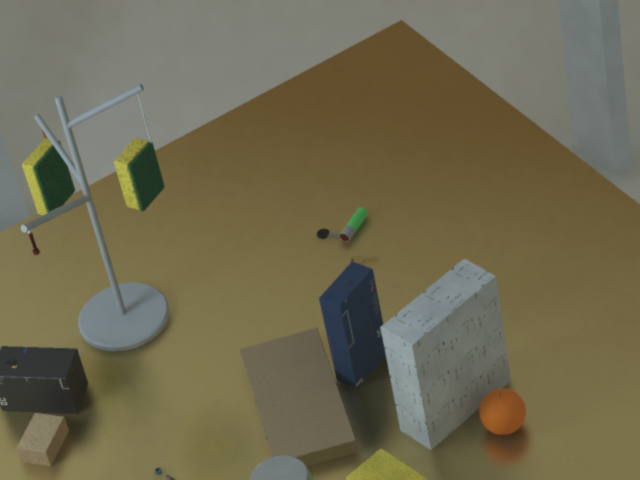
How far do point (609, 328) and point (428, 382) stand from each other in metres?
0.350

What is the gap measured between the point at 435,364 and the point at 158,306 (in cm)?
56.1

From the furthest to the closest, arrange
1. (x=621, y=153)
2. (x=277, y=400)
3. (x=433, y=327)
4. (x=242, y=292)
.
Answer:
1. (x=621, y=153)
2. (x=242, y=292)
3. (x=277, y=400)
4. (x=433, y=327)

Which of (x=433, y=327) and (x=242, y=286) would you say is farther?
(x=242, y=286)

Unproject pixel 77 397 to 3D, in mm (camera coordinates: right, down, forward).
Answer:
(-364, 237, 3391)

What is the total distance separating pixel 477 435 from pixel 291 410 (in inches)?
10.82

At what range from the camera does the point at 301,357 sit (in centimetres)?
336.9

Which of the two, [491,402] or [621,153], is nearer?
[491,402]

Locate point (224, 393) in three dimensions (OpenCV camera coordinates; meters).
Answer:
(-0.143, 0.230, 3.376)

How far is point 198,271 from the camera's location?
11.760 ft

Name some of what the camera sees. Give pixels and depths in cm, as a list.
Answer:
- box (446,353): 315.3 cm

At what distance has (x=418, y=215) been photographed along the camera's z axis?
3.601 meters

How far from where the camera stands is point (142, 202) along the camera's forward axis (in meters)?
3.304

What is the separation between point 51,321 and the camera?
11.653 feet

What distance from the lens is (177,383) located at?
3407mm

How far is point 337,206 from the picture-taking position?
3.648 m

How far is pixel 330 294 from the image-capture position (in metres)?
3.245

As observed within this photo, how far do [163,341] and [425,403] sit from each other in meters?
0.504
